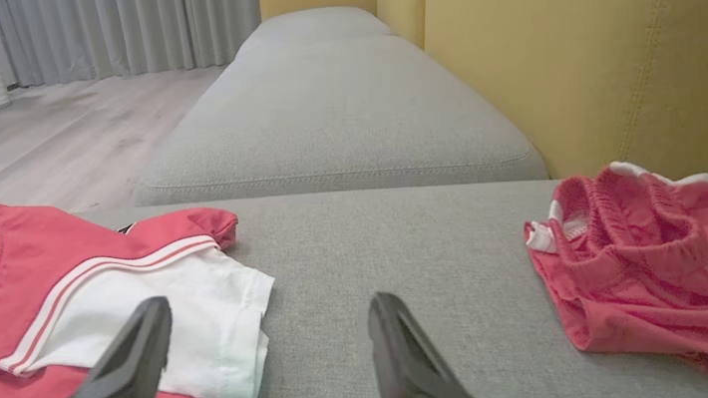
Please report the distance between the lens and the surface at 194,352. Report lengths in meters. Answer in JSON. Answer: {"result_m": 0.212}
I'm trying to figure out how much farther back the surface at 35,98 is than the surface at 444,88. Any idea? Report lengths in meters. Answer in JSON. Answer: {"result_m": 2.222}
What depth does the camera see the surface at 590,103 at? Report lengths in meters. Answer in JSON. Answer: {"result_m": 0.629}
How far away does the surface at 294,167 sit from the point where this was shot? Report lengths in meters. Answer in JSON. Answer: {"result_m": 0.633}
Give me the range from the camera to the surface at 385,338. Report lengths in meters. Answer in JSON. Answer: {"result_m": 0.095}
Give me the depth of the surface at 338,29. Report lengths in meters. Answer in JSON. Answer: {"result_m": 1.728}
